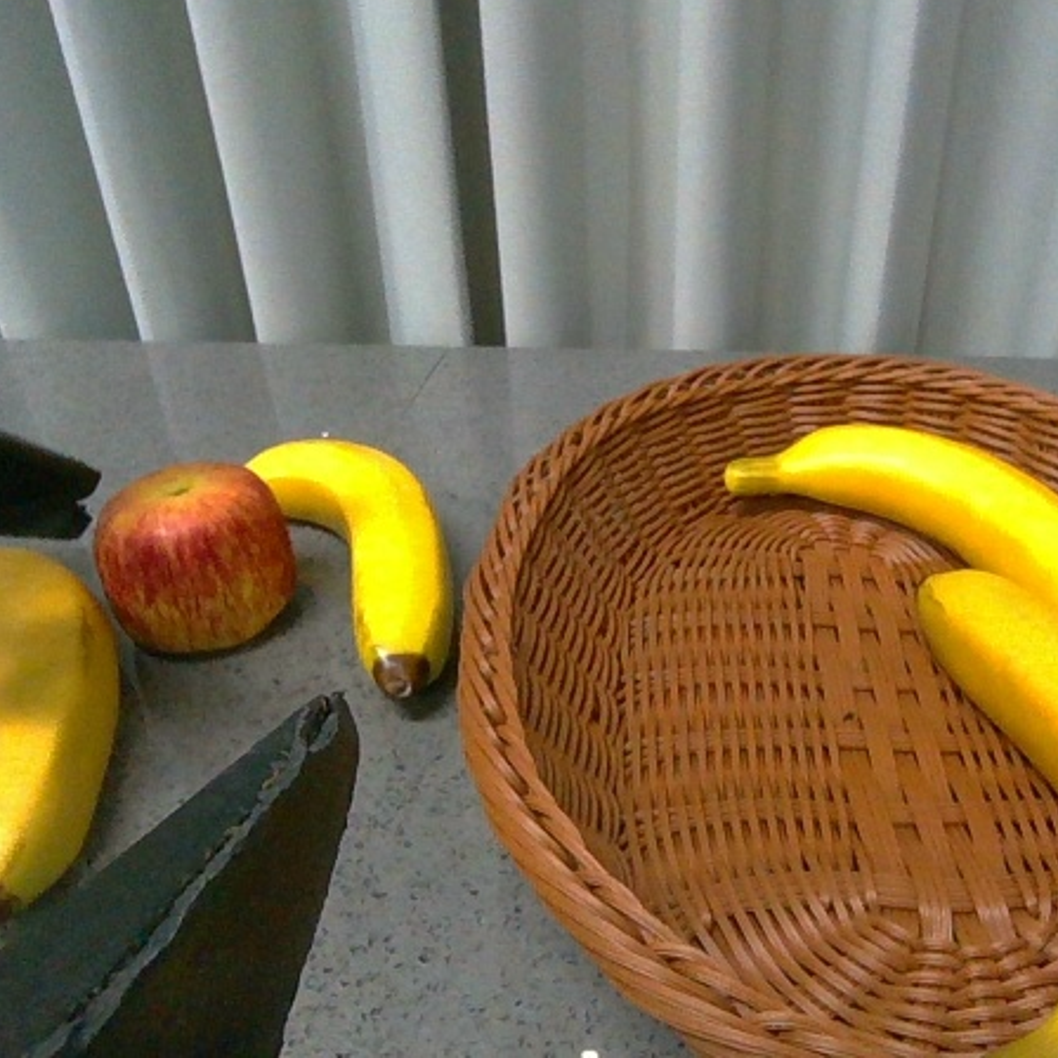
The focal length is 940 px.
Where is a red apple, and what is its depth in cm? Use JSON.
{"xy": [192, 539], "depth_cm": 33.4}
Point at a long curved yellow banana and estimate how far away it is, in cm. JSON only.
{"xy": [24, 773], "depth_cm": 25.9}
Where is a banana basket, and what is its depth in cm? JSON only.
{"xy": [738, 780], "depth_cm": 28.5}
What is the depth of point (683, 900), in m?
0.249
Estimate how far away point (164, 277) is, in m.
0.641
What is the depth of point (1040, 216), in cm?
61.1
